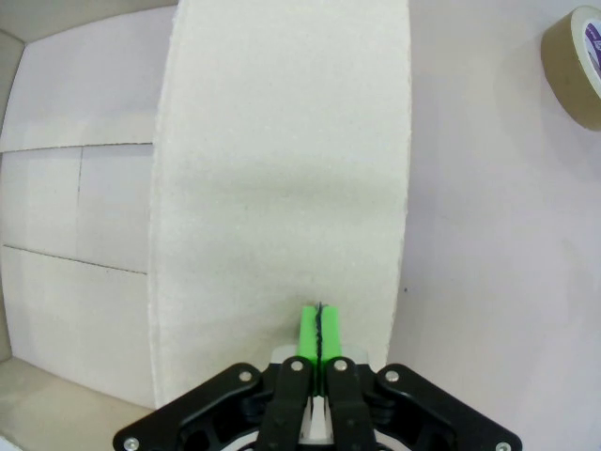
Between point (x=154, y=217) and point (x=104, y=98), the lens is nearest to point (x=154, y=217).
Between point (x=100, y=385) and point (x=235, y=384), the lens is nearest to point (x=235, y=384).
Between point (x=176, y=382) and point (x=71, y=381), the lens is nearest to point (x=176, y=382).
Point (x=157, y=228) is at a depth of 14.1 cm.
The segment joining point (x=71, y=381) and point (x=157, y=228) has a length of 23.9 cm.
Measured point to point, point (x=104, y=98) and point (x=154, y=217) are 16.6 cm apart.
